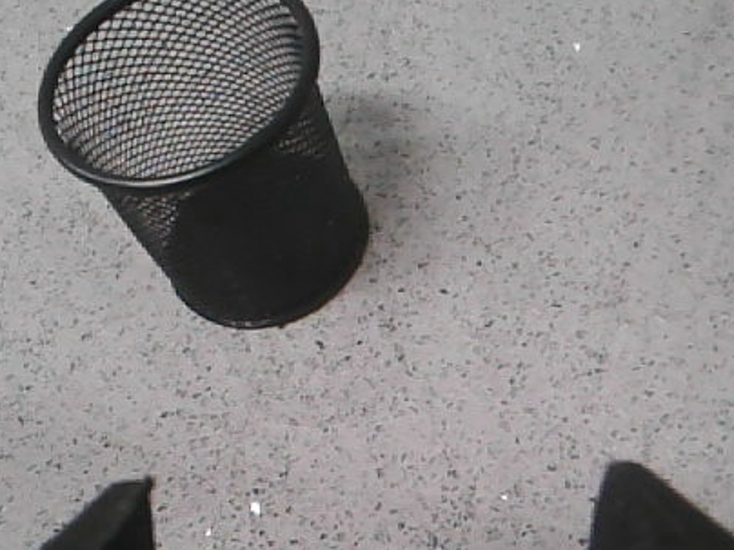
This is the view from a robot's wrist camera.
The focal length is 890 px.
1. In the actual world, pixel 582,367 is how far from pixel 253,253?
about 11.8cm
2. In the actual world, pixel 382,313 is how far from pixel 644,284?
about 9.4cm
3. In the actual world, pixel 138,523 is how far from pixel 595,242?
about 25.4cm
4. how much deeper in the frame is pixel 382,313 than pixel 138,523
about 22.8cm
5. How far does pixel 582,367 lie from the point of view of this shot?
about 30.3cm
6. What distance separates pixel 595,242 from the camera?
about 32.8cm
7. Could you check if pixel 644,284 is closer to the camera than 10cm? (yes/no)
no
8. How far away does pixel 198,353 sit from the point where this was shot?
about 33.6cm
